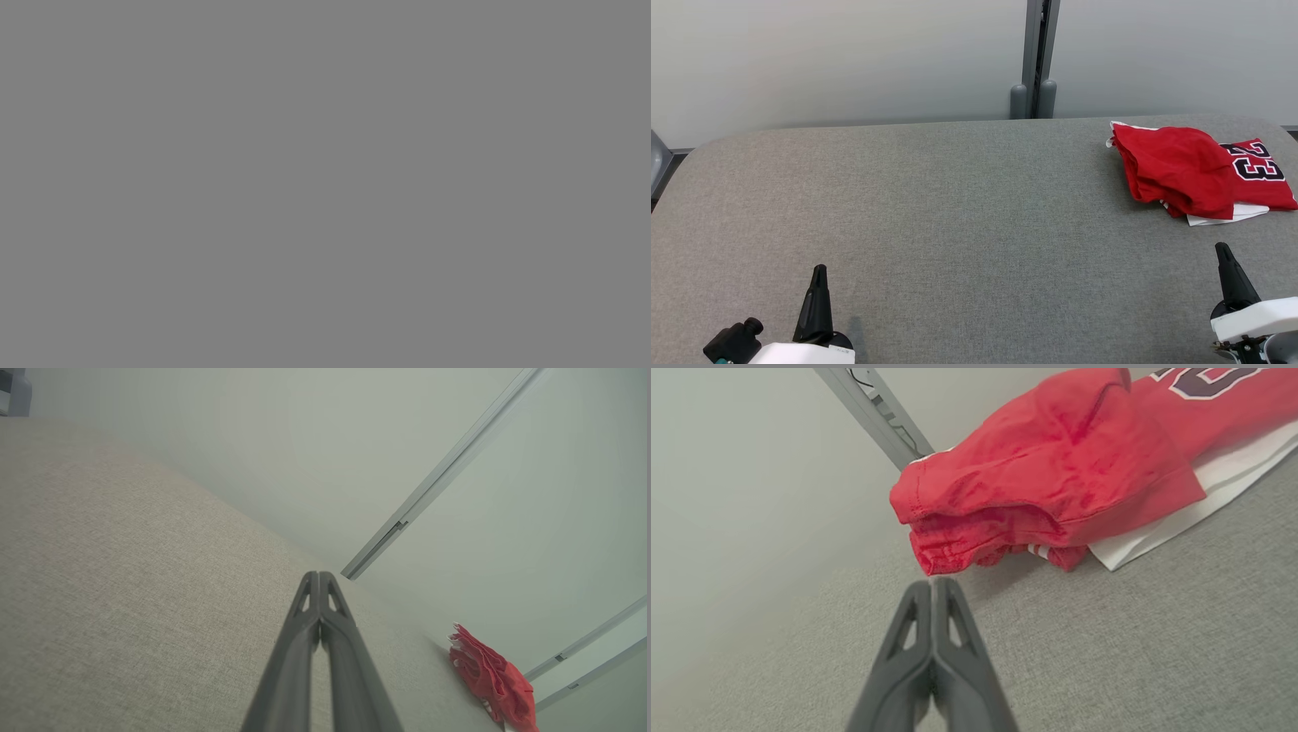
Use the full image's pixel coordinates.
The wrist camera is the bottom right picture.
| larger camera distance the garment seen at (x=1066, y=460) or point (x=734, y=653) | point (x=734, y=653) |
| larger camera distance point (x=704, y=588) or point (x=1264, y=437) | point (x=704, y=588) |
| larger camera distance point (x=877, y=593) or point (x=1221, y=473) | point (x=877, y=593) |
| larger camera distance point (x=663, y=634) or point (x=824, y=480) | point (x=663, y=634) |
